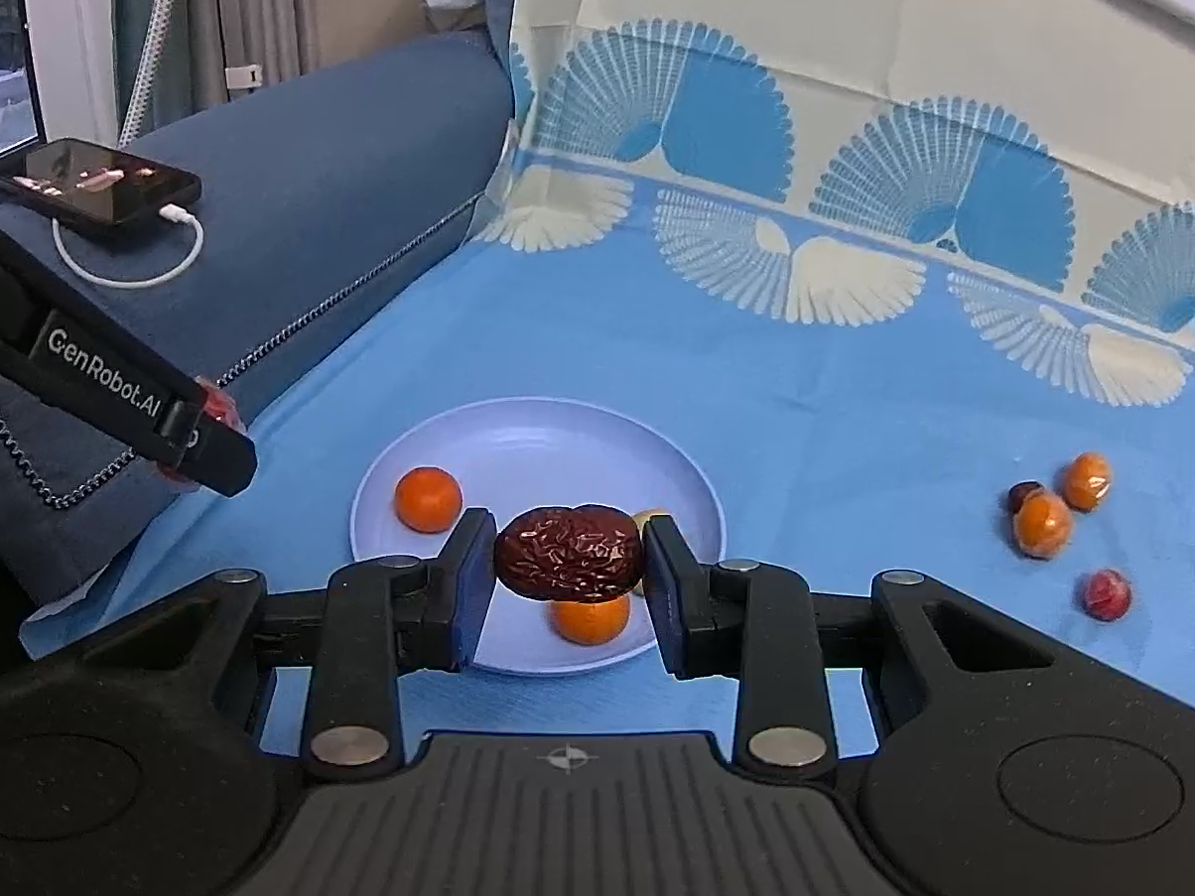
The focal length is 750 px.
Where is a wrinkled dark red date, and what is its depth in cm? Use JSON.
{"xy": [552, 553], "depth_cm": 13.5}
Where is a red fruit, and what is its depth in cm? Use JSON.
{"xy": [1109, 593], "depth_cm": 33.8}
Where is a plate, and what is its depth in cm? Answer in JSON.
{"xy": [518, 454], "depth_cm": 45.2}
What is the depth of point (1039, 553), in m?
0.380
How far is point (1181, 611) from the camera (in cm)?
33.3
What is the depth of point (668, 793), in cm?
5.2
